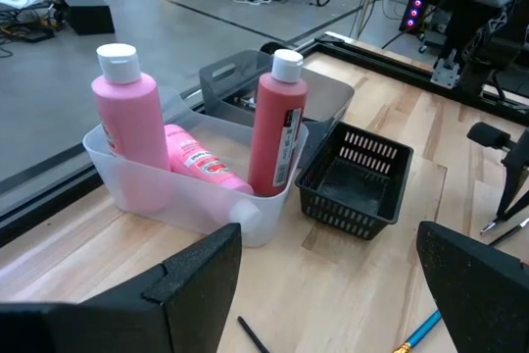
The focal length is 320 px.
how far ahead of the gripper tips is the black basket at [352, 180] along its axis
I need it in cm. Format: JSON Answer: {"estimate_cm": 30.5}
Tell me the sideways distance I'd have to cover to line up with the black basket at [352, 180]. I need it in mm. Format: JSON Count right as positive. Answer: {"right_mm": 57}
